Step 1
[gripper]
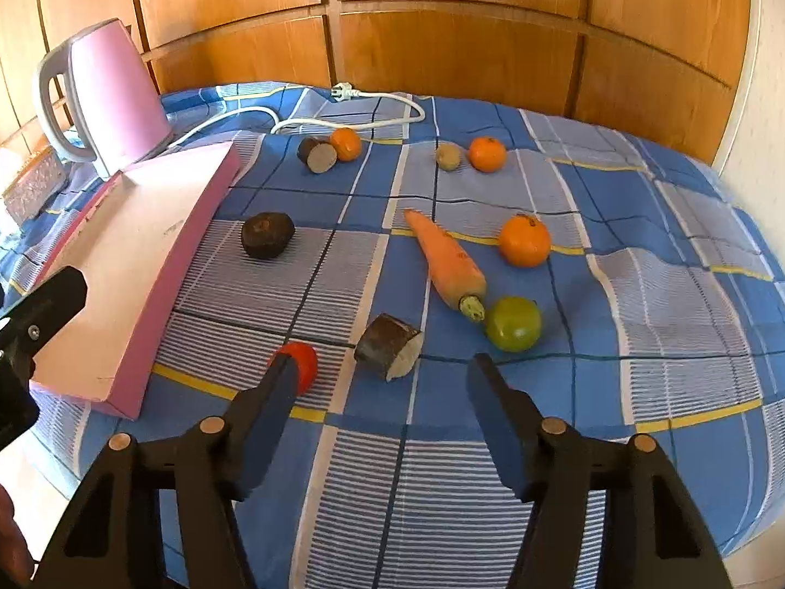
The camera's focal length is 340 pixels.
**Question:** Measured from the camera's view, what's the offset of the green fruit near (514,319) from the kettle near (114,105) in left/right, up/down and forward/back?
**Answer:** right 43.7 centimetres, then down 25.0 centimetres, then back 13.7 centimetres

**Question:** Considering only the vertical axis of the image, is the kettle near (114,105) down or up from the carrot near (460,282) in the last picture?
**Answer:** up

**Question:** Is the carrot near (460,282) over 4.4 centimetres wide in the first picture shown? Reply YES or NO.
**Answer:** NO

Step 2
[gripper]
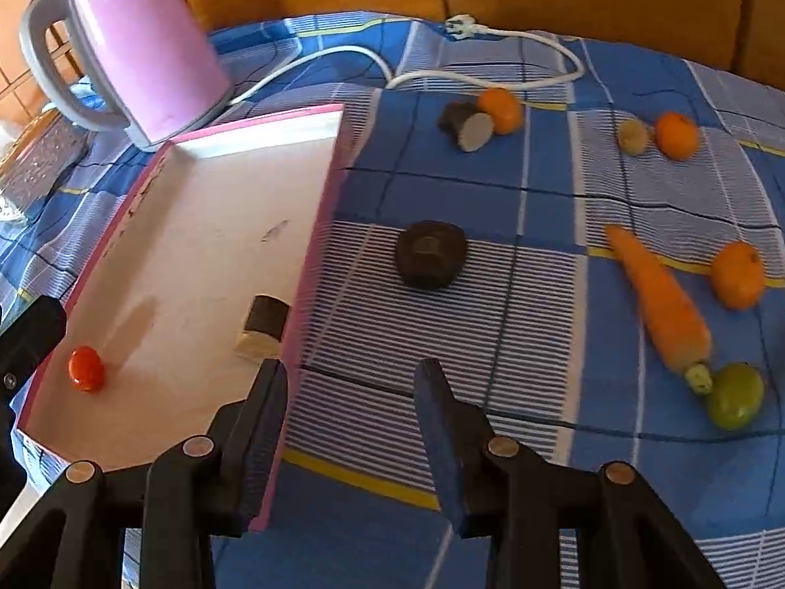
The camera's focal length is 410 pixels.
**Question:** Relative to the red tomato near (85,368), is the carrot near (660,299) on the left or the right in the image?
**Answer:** right

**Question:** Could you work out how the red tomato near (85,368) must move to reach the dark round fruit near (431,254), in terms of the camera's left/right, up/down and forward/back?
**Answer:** right 21.4 centimetres, then up 7.3 centimetres, then back 0.4 centimetres

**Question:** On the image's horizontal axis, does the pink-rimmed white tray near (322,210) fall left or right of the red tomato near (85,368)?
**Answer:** right

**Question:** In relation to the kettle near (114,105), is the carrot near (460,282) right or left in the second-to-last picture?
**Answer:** right

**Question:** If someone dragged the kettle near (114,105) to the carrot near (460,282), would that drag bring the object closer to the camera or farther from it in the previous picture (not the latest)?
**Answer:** closer

